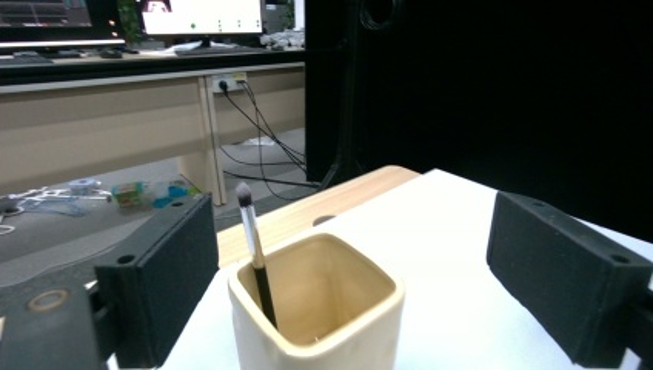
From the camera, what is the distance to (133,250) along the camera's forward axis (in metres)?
0.07

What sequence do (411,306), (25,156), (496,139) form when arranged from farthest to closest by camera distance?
(25,156) → (496,139) → (411,306)

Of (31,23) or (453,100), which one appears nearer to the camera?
(453,100)

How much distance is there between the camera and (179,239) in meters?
0.08

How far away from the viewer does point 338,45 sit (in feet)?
4.33

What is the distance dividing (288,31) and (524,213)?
2040mm

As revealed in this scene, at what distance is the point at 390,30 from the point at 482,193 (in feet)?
2.81

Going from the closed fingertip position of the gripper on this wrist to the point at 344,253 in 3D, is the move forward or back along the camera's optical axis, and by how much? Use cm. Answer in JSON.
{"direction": "forward", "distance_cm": 11.5}

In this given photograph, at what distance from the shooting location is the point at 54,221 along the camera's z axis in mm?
1623

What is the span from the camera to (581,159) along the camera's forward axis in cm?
93.3

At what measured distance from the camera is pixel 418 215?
471 mm

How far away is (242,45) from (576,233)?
192.3cm

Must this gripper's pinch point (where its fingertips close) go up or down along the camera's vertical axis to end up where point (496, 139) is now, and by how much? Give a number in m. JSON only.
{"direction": "up", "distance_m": 0.157}

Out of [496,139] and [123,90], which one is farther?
[123,90]

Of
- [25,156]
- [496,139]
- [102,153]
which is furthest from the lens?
[102,153]

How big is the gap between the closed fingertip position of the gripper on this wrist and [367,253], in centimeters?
10.8

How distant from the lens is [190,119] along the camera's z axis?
1.50 metres

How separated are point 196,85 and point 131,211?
2.506ft

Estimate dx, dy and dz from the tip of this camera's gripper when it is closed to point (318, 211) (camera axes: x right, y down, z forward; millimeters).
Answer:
(-23, 34, 402)

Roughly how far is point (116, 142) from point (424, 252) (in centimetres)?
138.3

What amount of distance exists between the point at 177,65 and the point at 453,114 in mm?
902

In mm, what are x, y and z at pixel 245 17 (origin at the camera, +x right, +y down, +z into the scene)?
(-415, -859, 1708)

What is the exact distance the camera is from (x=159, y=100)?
4.551ft

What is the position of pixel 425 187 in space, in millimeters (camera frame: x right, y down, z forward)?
(163, 3, 551)

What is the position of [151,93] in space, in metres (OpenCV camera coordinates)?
(-0.714, -0.375, 1.358)

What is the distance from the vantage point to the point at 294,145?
2103 millimetres

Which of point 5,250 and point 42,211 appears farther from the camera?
point 42,211
